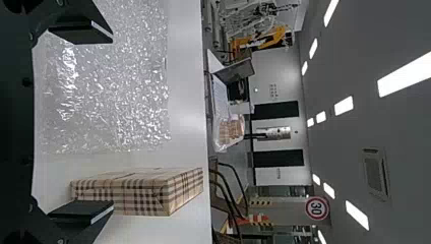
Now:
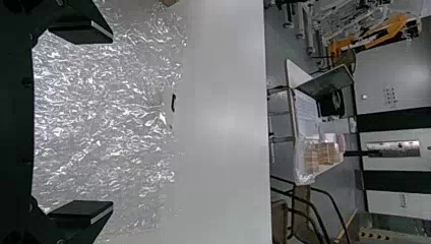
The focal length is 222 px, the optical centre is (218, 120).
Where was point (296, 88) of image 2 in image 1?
[214, 74]
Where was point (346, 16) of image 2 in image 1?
[245, 19]
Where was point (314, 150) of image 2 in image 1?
[226, 126]
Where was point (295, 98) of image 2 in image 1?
[213, 81]
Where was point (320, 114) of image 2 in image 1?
[229, 98]
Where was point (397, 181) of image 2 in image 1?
[276, 158]
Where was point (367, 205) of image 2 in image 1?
[255, 180]
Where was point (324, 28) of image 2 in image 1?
[228, 26]
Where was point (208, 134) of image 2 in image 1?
[174, 95]
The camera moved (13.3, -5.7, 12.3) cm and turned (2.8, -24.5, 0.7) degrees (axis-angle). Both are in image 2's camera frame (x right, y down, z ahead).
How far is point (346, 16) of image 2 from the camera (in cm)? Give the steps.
In image 1: (245, 19)
Lens distortion: small
Without the rotation = (245, 19) rotated by (-2.8, 24.5, -0.7) degrees = (350, 16)
Disparity in x = 350 − 346 = 4 px, too small to triangulate
Estimated depth ≈ 440.8 cm
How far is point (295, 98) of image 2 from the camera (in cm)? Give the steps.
In image 1: (213, 81)
Lens distortion: small
Without the rotation = (213, 81) rotated by (-2.8, 24.5, -0.7) degrees = (312, 89)
Disparity in x = 312 − 295 = 17 px
Pixels from centre = 312 − 218 = 94 px
Depth = (focal length × move right − pixels from centre × move ahead) ÷ disparity = (222 × 13.3 − 94 × 12.3) ÷ 17 = (2952.6 − 1156.2) ÷ 17 = 1796.4 ÷ 17 = 105.7 cm
